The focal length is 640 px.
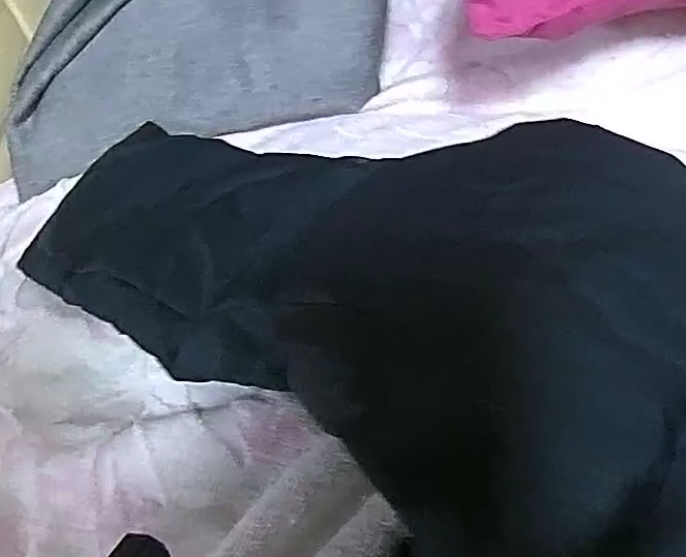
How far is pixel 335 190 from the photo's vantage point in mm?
269

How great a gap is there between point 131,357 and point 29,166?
0.639 feet

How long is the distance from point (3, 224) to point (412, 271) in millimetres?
297

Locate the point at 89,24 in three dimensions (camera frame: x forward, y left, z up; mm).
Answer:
(401, 184, 183)

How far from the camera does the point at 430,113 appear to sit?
40.5 centimetres

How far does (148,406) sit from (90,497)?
0.049m

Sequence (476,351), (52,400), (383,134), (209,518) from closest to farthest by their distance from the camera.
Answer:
(476,351) < (209,518) < (52,400) < (383,134)

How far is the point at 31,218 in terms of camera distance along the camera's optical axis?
14.33 inches

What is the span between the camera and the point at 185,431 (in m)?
0.255

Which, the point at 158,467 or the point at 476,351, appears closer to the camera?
the point at 476,351

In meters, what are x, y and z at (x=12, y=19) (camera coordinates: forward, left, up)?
(0.404, 0.253, 0.200)

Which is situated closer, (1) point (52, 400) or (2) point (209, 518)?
(2) point (209, 518)

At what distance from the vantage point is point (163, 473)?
0.797 feet

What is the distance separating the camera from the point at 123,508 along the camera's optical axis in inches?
9.34

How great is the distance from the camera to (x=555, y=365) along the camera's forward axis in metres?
0.159

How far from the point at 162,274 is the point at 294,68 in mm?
187

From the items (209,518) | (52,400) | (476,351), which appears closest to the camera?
(476,351)

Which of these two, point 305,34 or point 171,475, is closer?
point 171,475

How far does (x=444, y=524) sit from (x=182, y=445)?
0.142m

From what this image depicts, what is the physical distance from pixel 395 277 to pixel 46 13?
14.85 inches

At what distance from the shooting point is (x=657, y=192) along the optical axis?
0.205 metres

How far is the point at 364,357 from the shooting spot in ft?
0.588

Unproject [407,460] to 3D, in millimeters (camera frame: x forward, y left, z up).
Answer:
(152, -15, -45)
